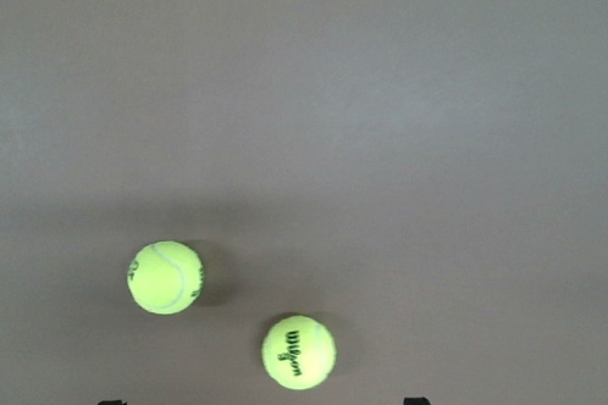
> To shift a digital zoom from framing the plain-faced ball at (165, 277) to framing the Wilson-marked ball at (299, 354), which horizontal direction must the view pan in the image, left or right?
Right.
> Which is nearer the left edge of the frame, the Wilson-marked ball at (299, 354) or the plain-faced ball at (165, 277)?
The plain-faced ball.
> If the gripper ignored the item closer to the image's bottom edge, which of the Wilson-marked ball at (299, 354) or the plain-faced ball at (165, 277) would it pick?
The plain-faced ball.
